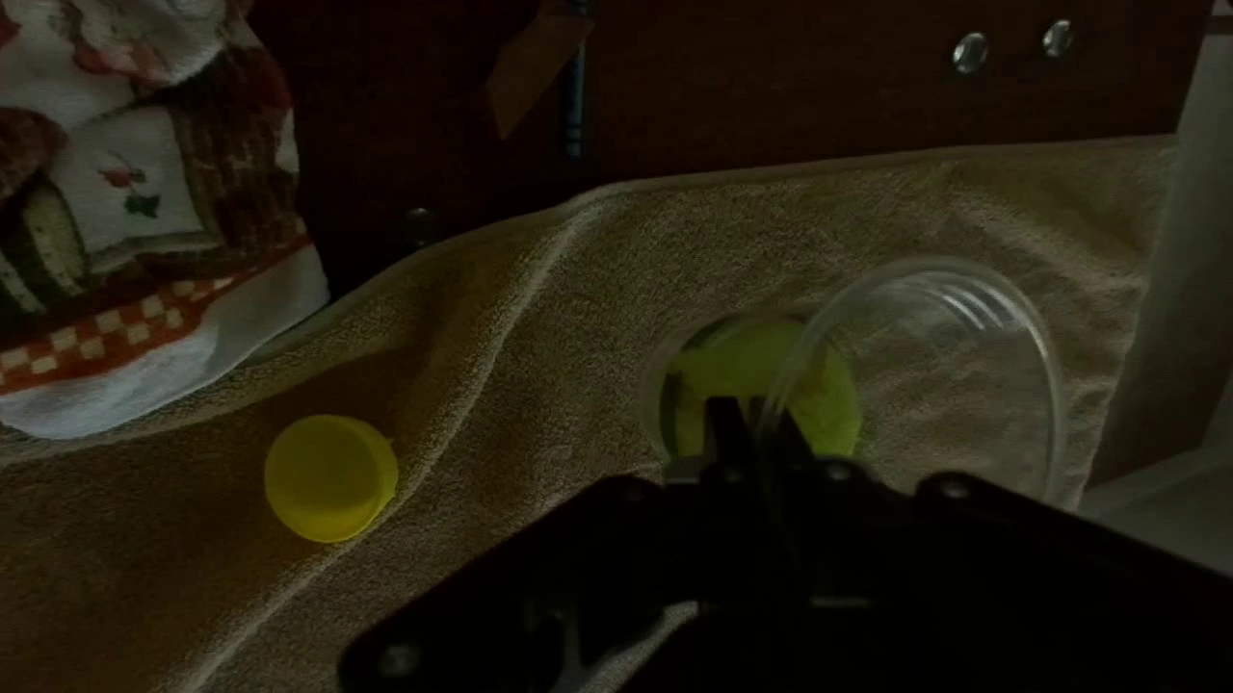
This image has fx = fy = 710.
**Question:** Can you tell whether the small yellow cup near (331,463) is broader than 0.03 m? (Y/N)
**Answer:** Y.

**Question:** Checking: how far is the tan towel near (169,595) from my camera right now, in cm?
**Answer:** 36.2 cm.

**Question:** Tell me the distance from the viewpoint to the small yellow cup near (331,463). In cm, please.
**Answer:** 33.6 cm.

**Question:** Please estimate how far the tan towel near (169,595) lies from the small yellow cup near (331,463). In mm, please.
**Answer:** 121 mm.

